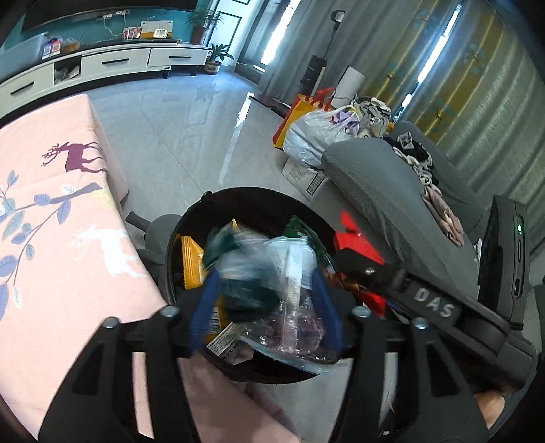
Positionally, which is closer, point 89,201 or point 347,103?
point 89,201

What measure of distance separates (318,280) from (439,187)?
4.158 feet

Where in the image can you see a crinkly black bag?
[245, 290]

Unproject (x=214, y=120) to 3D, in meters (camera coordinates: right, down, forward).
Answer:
(-0.321, -0.628, 1.194)

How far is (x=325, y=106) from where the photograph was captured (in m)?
1.076

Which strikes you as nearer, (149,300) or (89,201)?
(149,300)

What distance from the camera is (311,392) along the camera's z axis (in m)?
0.477

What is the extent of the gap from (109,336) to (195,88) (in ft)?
6.323

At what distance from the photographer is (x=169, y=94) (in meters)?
1.243

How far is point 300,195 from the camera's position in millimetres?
1020

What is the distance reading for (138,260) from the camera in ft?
0.524

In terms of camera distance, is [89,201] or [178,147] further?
[178,147]

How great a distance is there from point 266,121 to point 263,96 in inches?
22.84

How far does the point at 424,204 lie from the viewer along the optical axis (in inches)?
23.78

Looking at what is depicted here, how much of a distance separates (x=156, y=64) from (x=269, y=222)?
1.917 meters

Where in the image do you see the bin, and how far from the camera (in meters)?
(191, 218), 0.203 meters

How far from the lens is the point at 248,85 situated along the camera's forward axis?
198.4cm

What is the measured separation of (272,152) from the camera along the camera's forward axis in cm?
118.8

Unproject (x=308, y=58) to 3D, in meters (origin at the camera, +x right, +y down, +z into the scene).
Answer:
(0.412, -1.544, 1.526)
